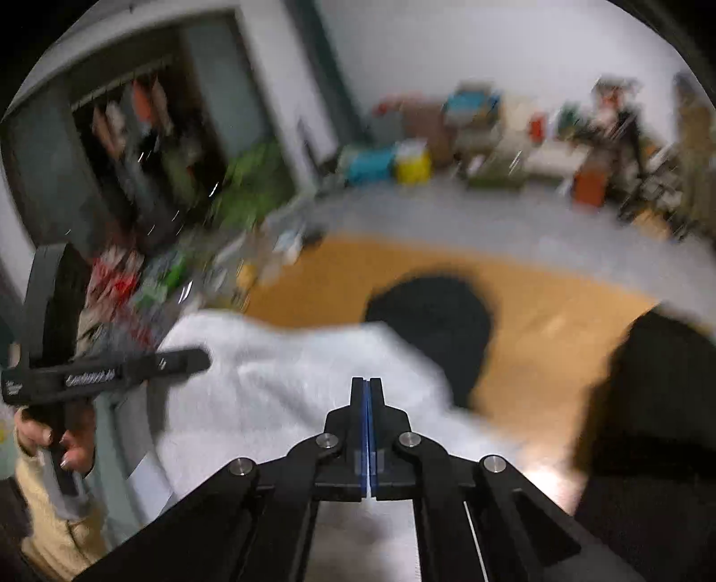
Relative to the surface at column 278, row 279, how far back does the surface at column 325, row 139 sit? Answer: Around 1.72 meters.
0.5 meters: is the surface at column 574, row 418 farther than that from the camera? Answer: No.
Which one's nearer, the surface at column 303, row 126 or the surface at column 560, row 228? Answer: The surface at column 560, row 228.
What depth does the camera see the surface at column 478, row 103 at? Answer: Around 1.50 meters.
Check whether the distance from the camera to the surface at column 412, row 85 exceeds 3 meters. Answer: No.
